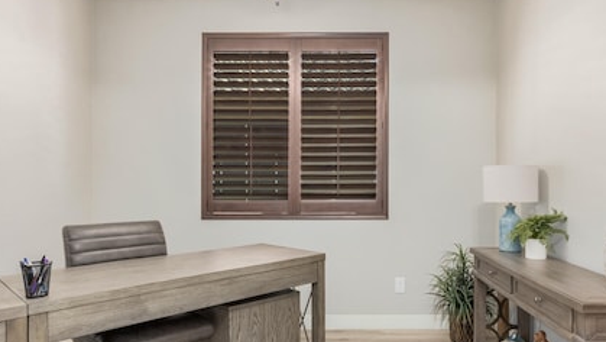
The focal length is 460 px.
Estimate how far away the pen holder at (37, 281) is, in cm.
173.3
